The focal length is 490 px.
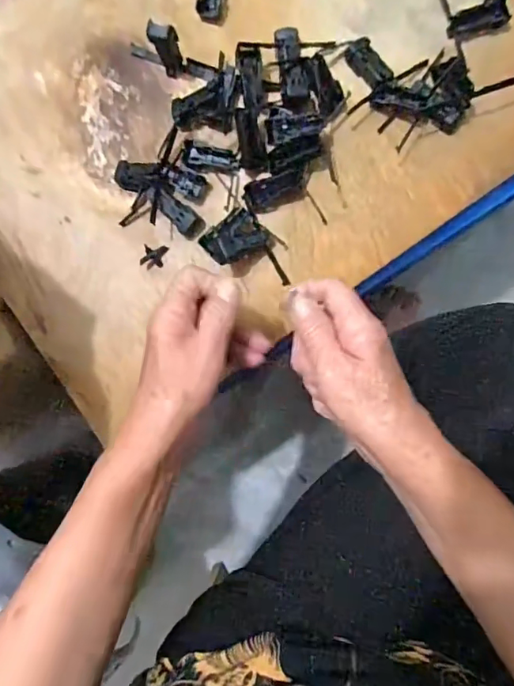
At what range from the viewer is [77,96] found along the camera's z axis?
44.0 cm

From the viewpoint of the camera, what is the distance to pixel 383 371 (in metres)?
0.288

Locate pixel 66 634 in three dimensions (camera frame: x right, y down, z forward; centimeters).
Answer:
(-11.1, 17.0, 28.9)

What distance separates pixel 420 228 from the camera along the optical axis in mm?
416

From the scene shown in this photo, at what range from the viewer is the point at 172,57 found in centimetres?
41.9

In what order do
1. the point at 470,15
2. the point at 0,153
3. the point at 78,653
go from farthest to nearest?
the point at 0,153 → the point at 470,15 → the point at 78,653

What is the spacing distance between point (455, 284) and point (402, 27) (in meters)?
0.421

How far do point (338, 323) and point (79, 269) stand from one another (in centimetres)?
25.0

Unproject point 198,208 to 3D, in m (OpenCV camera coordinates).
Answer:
(-0.052, -0.119, 0.434)

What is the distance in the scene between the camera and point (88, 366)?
0.434 meters

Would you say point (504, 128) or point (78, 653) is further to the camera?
point (504, 128)

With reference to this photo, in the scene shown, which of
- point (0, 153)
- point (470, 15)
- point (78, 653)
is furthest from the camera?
point (0, 153)

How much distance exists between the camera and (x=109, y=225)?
0.437m

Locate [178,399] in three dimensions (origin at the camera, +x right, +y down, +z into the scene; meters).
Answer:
(-0.047, 0.034, 0.297)

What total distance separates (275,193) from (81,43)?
219 mm

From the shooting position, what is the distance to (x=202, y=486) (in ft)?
2.420

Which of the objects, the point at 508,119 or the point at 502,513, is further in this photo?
the point at 508,119

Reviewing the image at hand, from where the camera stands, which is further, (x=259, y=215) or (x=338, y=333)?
(x=259, y=215)

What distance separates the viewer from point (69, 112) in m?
0.439

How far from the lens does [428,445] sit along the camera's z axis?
0.894 feet

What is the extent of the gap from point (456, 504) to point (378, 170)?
28.0 cm

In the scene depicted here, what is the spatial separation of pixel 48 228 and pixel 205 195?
14.3 cm

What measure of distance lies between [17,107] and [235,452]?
0.513m
